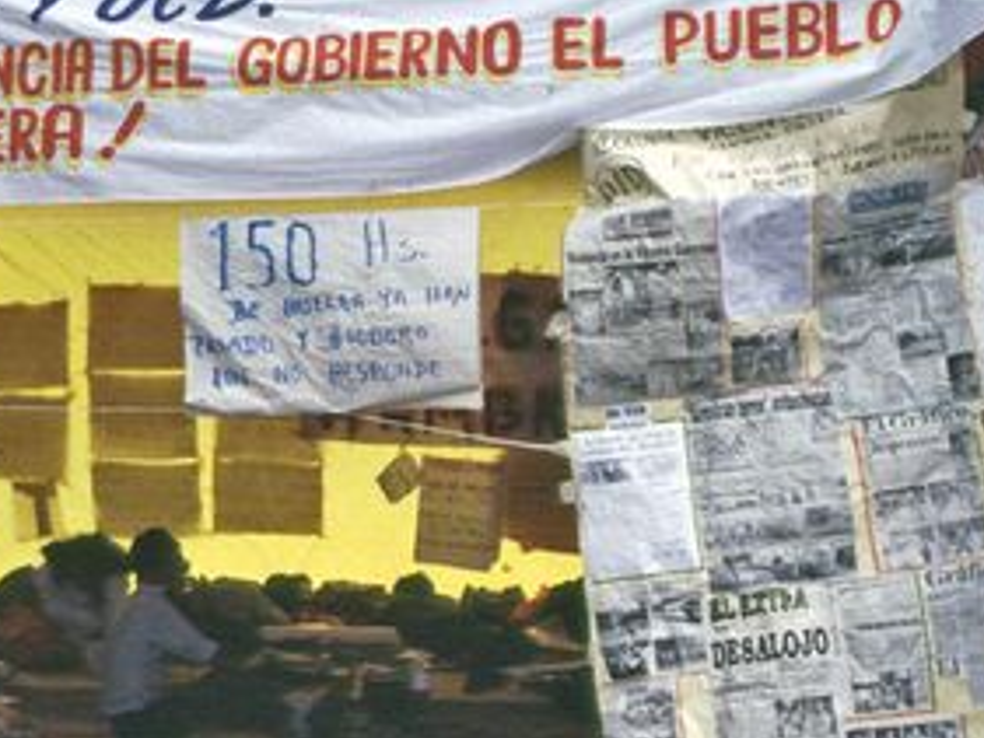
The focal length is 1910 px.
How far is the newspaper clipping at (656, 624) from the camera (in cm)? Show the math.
Opposite edges: (592, 628), (708, 629)
Actual size ≈ 28.2 cm
Size in the image = √((708 − 592)² + (629 − 628)²) = 116 px
Distance = focal length × actual size ÷ size in the image = 1910 × 28.2 ÷ 116 = 464.3 cm
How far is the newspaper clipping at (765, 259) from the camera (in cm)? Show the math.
Opposite edges: (763, 193), (763, 326)
Actual size ≈ 32.6 cm
Size in the image = 326 − 193 = 133 px
Distance = focal length × actual size ÷ size in the image = 1910 × 32.6 ÷ 133 = 468.2 cm
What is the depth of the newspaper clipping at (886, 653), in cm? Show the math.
Opposite edges: (880, 576), (893, 714)
Actual size ≈ 33.5 cm
Size in the image = √((893 − 880)² + (714 − 576)²) = 139 px
Distance = focal length × actual size ÷ size in the image = 1910 × 33.5 ÷ 139 = 460.3 cm
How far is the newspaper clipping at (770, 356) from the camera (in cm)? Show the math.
Opposite edges: (728, 356), (803, 356)
Actual size ≈ 18.4 cm
Size in the image = 803 − 728 = 75 px
Distance = focal length × actual size ÷ size in the image = 1910 × 18.4 ÷ 75 = 468.6 cm
